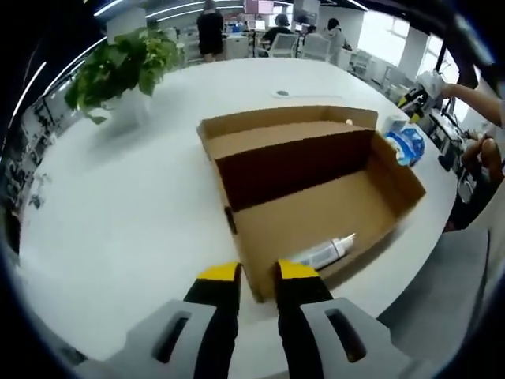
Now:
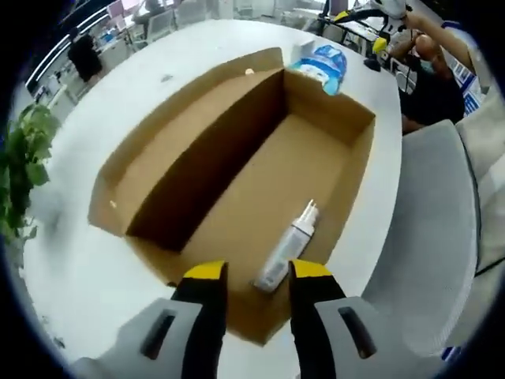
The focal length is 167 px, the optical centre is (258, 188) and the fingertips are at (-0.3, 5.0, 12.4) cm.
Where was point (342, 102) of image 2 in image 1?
[406, 174]
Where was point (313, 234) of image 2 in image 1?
[342, 258]
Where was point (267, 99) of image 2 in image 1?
[353, 146]
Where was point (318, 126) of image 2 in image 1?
[379, 189]
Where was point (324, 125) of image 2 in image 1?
[385, 188]
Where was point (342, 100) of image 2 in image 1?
[407, 173]
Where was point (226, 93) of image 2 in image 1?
[324, 127]
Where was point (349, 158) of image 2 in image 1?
[392, 223]
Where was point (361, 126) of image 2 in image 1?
[411, 199]
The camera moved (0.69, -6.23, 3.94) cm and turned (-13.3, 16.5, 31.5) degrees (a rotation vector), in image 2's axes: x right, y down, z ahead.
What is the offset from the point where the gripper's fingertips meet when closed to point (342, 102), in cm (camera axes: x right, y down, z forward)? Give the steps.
In image 1: (406, 174)
Lens distortion: too large to triangulate
Depth: about 19.2 cm
Right of the camera: about 11.9 cm
Down from the camera: about -12.1 cm
From the fingertips = (right, down, depth) - fingertips = (11.9, -12.1, 19.2) - (-0.3, 5.0, 12.4) = (12.2, -17.1, 6.8) cm
Would closing now pinch that exact spot? no
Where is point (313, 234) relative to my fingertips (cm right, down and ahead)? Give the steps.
In image 1: (342, 258)
Lens distortion: significant, but it mostly cancels in the depth
Without the rotation = (342, 258) rotated by (13.3, -16.5, -31.5) degrees = (298, 179)
Parallax in y = 179 - 234 = -55 px
Pixels from centre = 179 - 188 = -9 px
Depth = (focal length * move down - pixels from centre * move ahead) / parallax = (167 * (-6.23) - (-9) * 3.94) / (-55) = (-1040.41 - (-35.46)) / (-55) = -1004.95 / (-55) = 18.3 cm
Right of the camera: about 6.4 cm
Down from the camera: about 5.5 cm
From the fingertips = (right, down, depth) - fingertips = (6.4, 5.5, 18.3) - (-0.3, 5.0, 12.4) = (6.7, 0.5, 5.9) cm
Would closing now pinch that exact spot? no
